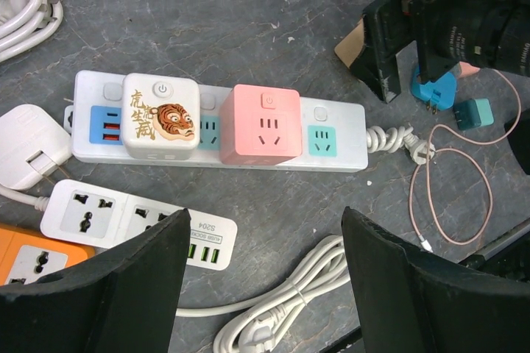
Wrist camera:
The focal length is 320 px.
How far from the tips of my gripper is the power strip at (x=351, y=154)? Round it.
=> ~0.24 m
